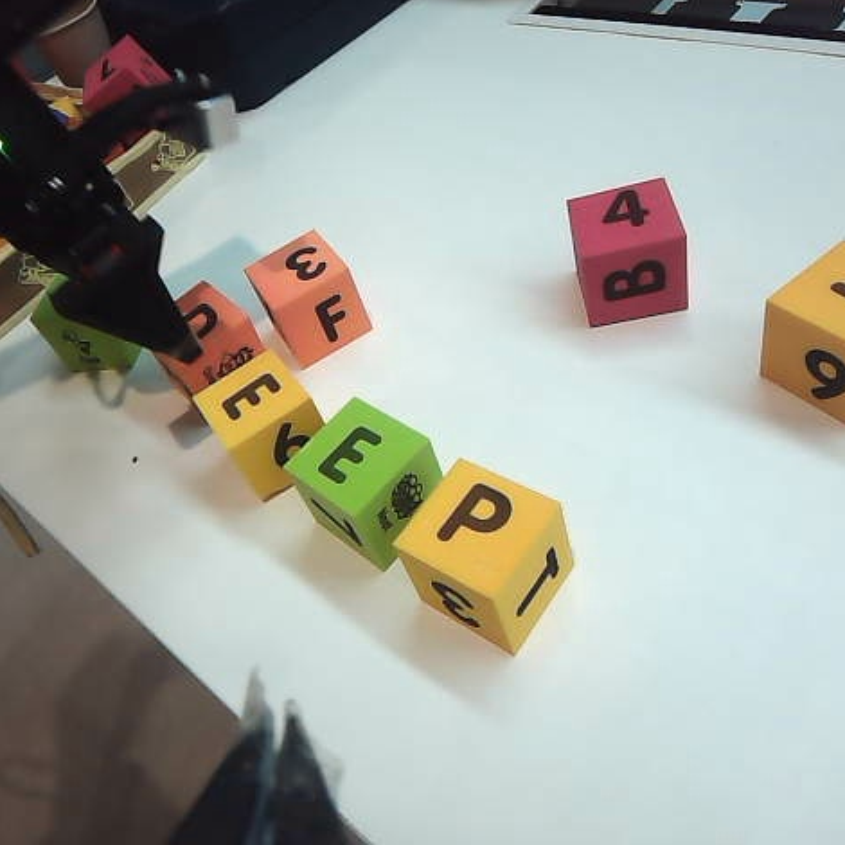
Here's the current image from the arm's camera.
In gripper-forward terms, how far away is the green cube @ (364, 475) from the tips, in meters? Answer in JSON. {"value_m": 0.235}
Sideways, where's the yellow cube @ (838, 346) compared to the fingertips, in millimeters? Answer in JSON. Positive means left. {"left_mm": -206}
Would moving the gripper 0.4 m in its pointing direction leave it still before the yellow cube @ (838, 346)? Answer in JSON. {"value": false}
